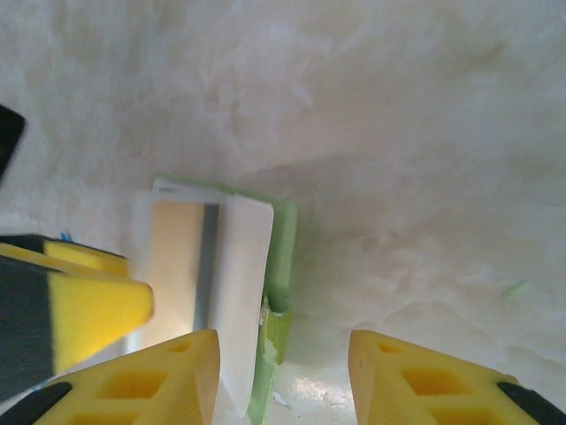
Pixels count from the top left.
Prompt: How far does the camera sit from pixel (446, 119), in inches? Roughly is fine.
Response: It's about 6 in away.

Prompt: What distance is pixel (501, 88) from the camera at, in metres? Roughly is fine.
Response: Somewhere near 0.13 m.

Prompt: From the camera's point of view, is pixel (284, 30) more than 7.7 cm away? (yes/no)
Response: Yes

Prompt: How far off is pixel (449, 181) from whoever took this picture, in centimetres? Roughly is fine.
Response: About 14 cm from the camera.

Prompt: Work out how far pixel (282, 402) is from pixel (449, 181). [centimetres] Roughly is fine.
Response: Close to 14 cm.

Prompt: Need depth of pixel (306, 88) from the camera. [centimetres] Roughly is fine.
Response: The depth is 18 cm.

